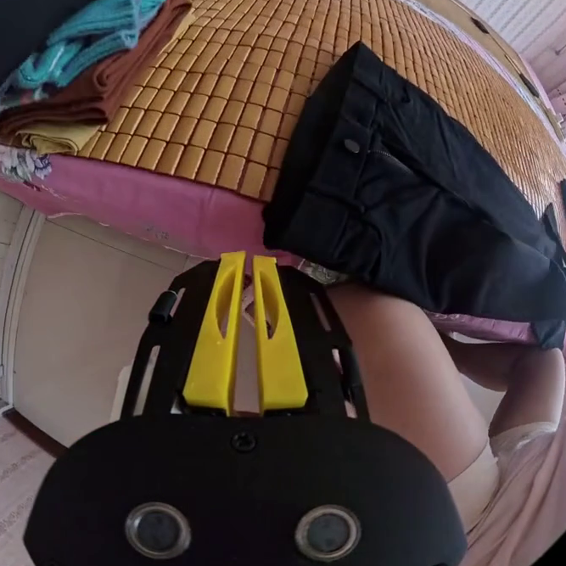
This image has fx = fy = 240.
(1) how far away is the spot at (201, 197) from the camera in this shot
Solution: Approximately 22.7 centimetres.
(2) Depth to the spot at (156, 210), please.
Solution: Approximately 23.4 centimetres.
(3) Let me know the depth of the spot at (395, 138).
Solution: Approximately 23.4 centimetres.
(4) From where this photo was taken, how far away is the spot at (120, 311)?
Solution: Approximately 64.7 centimetres.
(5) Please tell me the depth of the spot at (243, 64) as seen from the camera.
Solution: Approximately 23.0 centimetres.
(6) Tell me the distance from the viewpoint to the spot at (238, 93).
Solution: Approximately 22.7 centimetres.
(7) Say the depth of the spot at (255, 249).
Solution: Approximately 26.8 centimetres.
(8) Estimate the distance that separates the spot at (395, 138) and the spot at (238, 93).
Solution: Approximately 19.8 centimetres.
